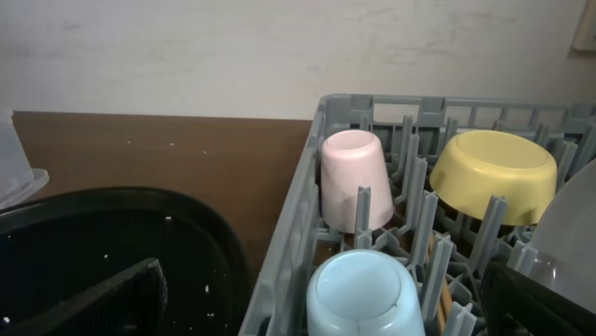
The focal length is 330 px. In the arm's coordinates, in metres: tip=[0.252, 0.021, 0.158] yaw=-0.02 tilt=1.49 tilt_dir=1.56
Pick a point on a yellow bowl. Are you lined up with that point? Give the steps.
Yellow bowl: pixel (491, 163)
Going straight down, the gripper lands: below the picture
Gap right in the picture ≈ 0.153 m
Gap up in the picture ≈ 0.189 m
Picture right, in the arm's axes = (cos(yaw), sin(yaw)) = (cos(-0.02), sin(-0.02)) = (1.000, -0.020)
Picture up, in the arm's axes = (-sin(yaw), cos(yaw)) = (0.020, 1.000)
Move = gap right × picture right + gap up × picture up = 0.153 × (1.000, -0.020) + 0.189 × (0.020, 1.000) = (0.157, 0.186) m
Target = tip + move = (0.252, 0.021) + (0.157, 0.186) = (0.409, 0.207) m
Length of the move = √(0.157² + 0.186²) = 0.243 m
Lined up (within 0.02 m)? 0.243 ≥ 0.02, so no
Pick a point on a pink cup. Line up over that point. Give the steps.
Pink cup: pixel (353, 161)
Going straight down, the gripper lands: below the picture
Gap right in the picture ≈ 0.029 m
Gap up in the picture ≈ 0.193 m
Picture right, in the arm's axes = (cos(yaw), sin(yaw)) = (cos(-0.02), sin(-0.02)) = (1.000, -0.020)
Picture up, in the arm's axes = (-sin(yaw), cos(yaw)) = (0.020, 1.000)
Move = gap right × picture right + gap up × picture up = 0.029 × (1.000, -0.020) + 0.193 × (0.020, 1.000) = (0.033, 0.192) m
Target = tip + move = (0.252, 0.021) + (0.033, 0.192) = (0.285, 0.213) m
Length of the move = √(0.033² + 0.192²) = 0.195 m
Lined up already (within 0.02 m)? 0.195 ≥ 0.02, so no
